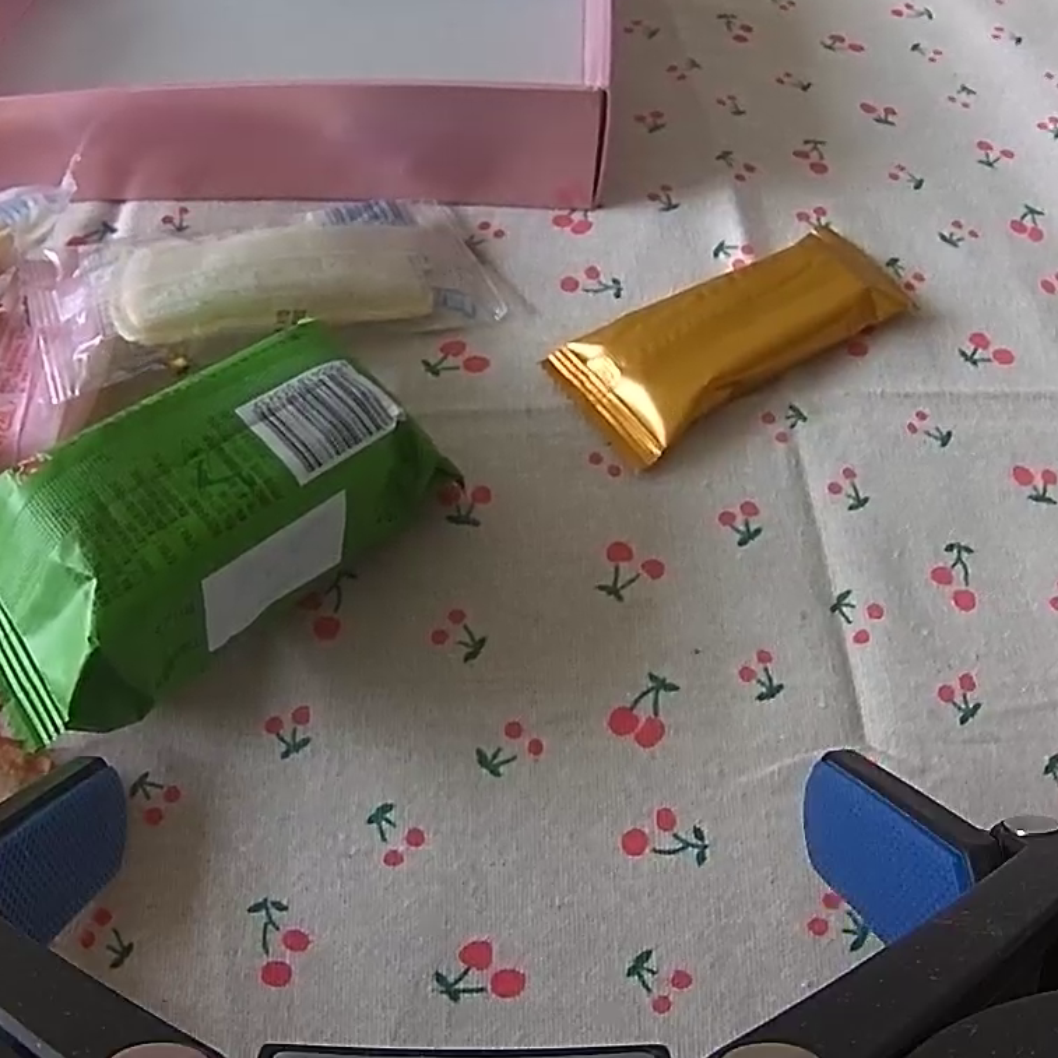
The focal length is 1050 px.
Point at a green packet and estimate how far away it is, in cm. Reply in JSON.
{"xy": [95, 573], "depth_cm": 17.6}
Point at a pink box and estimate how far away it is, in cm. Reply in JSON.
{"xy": [390, 11], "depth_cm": 36.4}
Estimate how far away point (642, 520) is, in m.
0.24
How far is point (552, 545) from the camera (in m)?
0.24
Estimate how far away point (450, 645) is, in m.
0.23
